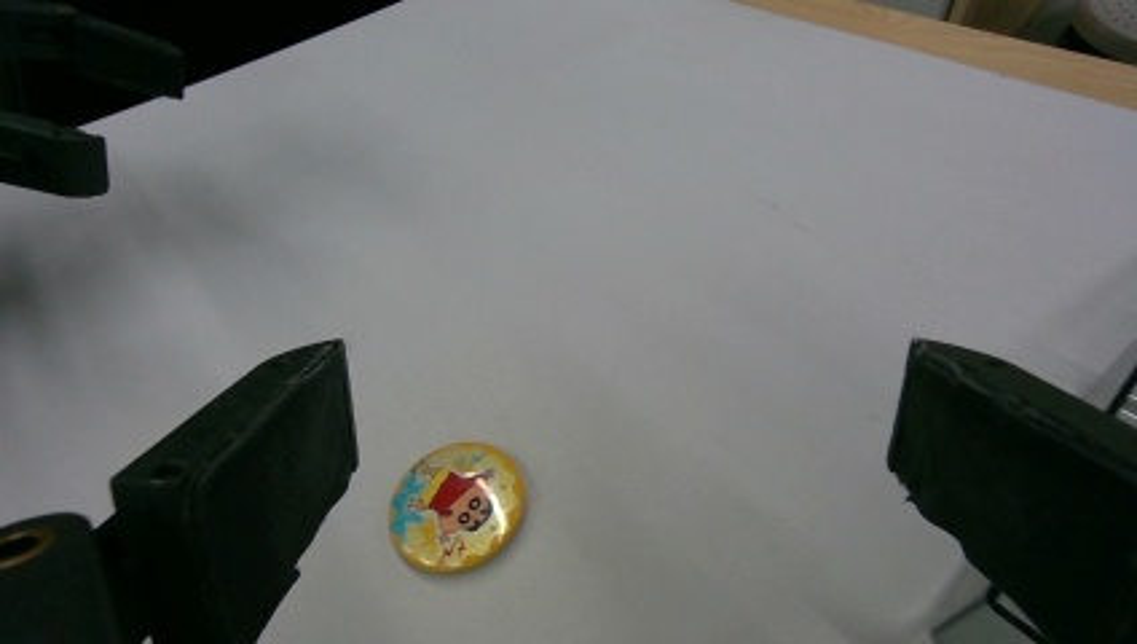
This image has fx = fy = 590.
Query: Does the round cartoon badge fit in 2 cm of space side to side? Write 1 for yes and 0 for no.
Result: 0
